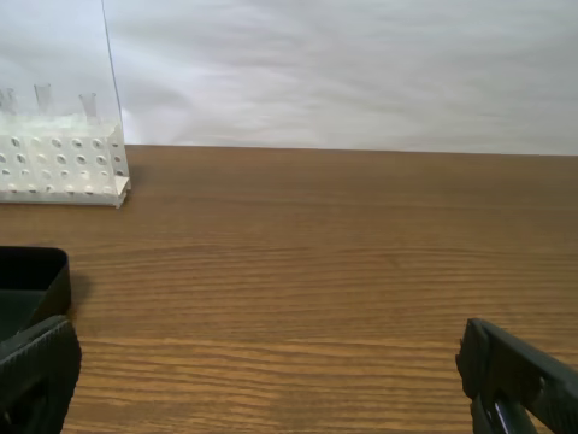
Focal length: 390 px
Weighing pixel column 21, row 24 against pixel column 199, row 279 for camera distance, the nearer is pixel column 199, row 279.
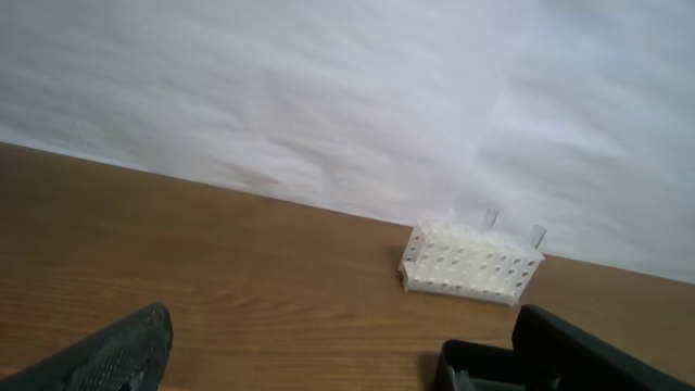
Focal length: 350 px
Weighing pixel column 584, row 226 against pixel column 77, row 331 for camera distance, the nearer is pixel column 77, row 331.
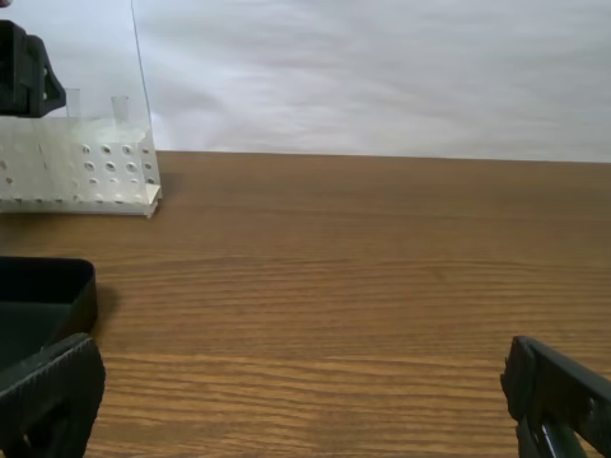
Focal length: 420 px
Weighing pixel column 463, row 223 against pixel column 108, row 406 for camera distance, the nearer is pixel column 108, row 406.
